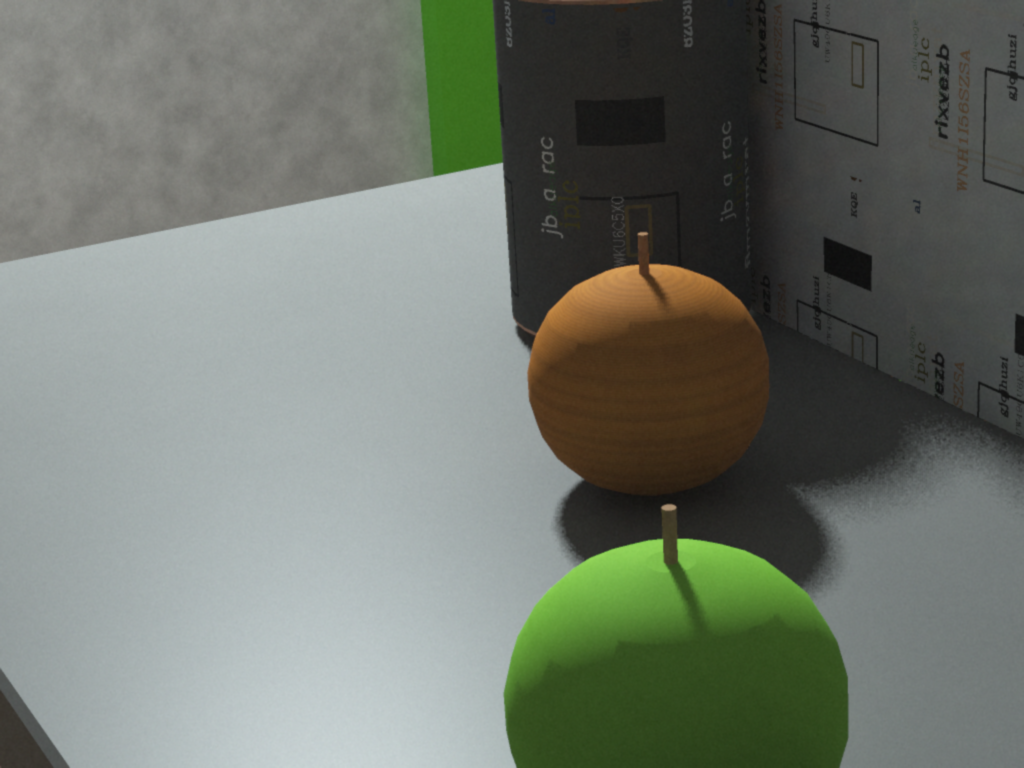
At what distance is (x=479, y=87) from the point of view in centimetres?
350.1

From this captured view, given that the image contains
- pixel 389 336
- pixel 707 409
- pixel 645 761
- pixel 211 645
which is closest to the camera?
pixel 645 761

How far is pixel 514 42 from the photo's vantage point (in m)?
0.592

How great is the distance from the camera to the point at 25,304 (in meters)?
0.694

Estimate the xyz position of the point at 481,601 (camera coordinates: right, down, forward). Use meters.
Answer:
(-0.007, 0.049, 0.469)

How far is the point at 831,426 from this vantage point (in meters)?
0.553

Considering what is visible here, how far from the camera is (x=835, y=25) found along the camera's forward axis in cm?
57.1

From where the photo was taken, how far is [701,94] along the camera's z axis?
23.12 inches

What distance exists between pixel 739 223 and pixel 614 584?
0.279 metres

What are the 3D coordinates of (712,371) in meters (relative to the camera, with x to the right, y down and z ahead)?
(0.047, -0.003, 0.489)

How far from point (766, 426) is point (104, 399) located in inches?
7.63

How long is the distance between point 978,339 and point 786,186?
3.59 inches

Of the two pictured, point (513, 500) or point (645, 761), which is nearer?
point (645, 761)

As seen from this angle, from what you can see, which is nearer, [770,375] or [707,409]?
[707,409]

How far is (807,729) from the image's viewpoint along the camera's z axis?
1.125ft

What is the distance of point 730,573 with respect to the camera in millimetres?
353

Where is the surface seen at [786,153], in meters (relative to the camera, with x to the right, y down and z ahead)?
(0.080, -0.067, 0.606)

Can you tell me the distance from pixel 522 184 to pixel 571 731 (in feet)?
0.950

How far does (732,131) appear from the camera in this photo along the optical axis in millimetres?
601

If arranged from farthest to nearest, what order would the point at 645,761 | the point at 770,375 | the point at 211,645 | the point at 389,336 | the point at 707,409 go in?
the point at 389,336
the point at 770,375
the point at 707,409
the point at 211,645
the point at 645,761

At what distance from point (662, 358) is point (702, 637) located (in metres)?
0.154

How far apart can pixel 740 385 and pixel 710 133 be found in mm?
122

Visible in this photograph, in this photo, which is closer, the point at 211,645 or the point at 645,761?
the point at 645,761
